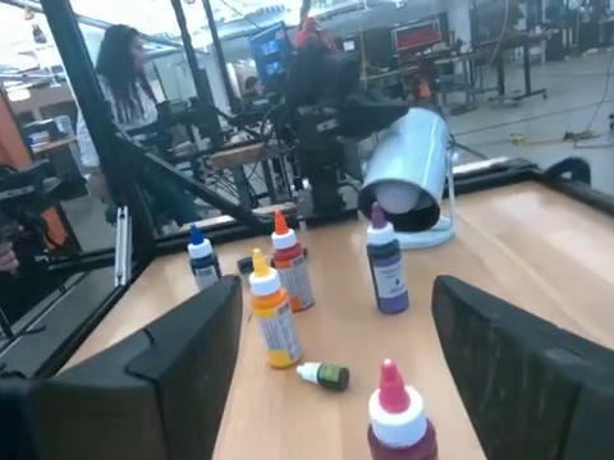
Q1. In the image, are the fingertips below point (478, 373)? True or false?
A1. False.

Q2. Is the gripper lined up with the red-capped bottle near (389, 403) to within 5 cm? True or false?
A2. False.

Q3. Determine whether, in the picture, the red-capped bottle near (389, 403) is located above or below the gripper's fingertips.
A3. Below.

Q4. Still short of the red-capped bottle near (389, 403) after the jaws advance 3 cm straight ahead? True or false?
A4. True.

